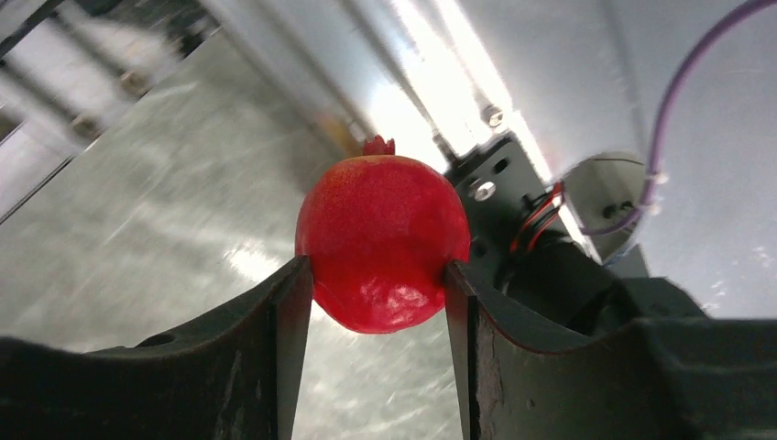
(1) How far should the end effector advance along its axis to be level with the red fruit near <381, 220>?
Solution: 0.2 inches ahead.
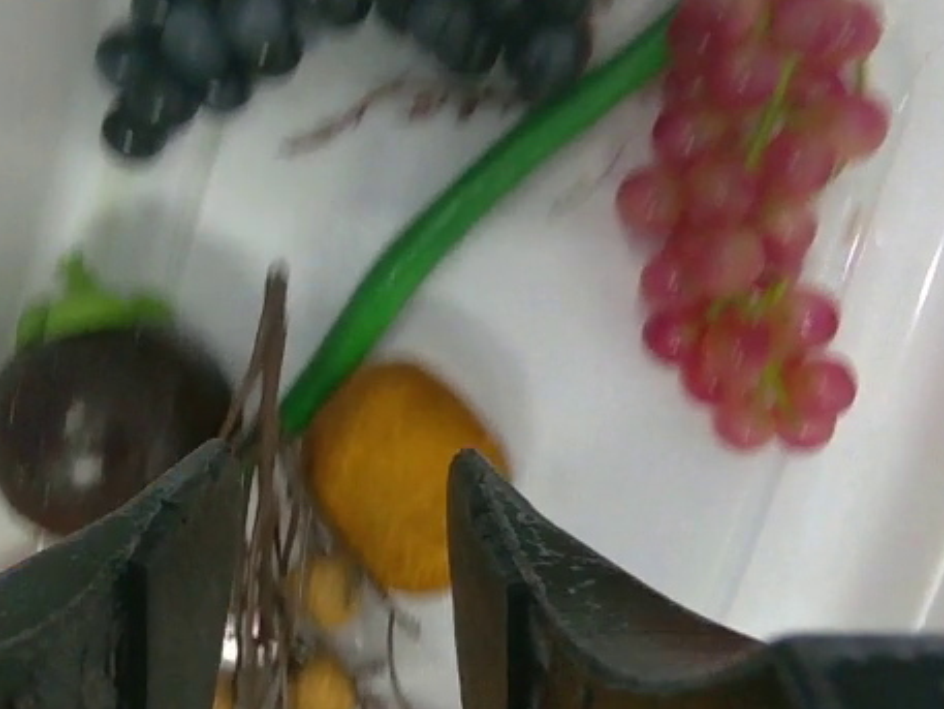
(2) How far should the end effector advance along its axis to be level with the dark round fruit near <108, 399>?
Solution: 1.8 inches ahead.
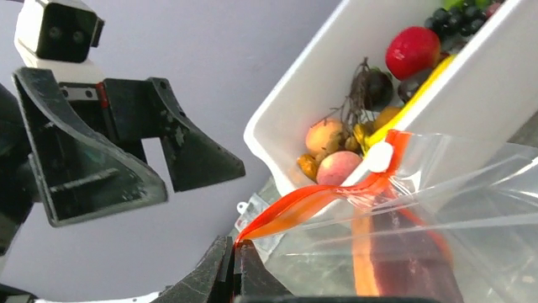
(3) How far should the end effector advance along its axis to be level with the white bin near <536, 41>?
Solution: 9.3 inches ahead.
